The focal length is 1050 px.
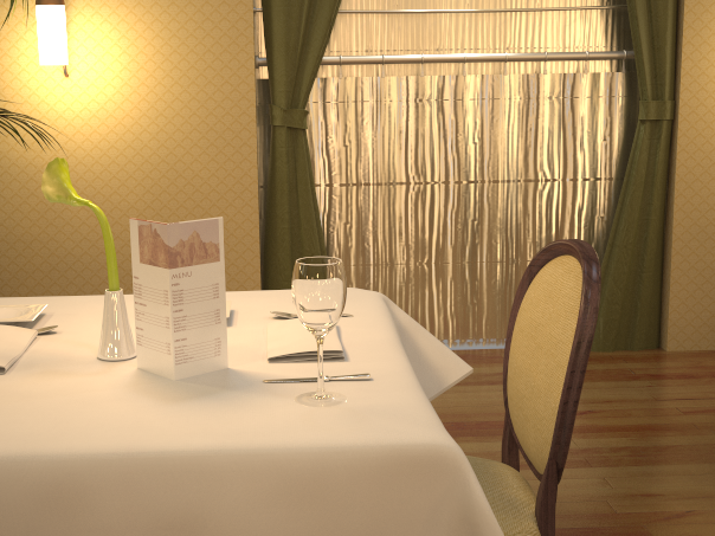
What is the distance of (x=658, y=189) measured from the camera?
4.74 meters

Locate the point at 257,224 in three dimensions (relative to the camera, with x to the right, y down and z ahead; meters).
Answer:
(-0.44, -0.19, 4.59)

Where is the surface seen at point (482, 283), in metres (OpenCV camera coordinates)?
(0.58, 0.07, 4.91)

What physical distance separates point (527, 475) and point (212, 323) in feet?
5.97

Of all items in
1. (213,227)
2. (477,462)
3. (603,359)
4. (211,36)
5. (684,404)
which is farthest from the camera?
(603,359)

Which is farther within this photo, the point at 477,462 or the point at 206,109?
the point at 206,109

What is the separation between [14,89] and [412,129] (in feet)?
5.71

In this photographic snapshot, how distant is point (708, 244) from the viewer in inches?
188

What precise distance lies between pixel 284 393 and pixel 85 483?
1.27ft

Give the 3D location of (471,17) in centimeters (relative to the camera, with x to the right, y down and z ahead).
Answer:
(51, -112, 474)

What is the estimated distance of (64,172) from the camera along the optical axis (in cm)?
192

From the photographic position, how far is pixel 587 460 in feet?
11.5

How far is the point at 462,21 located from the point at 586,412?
185 cm

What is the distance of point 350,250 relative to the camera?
483 centimetres

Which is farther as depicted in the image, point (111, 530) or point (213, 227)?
point (213, 227)

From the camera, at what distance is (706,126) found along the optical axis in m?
4.68

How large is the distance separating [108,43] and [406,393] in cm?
312

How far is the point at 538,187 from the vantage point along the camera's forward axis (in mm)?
4847

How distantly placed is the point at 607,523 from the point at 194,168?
2.37 m

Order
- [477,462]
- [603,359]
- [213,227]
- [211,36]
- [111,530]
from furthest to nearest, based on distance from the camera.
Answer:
[603,359]
[211,36]
[477,462]
[213,227]
[111,530]

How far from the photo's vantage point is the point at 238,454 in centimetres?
148

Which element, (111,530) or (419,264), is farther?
(419,264)

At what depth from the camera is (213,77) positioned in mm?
4460
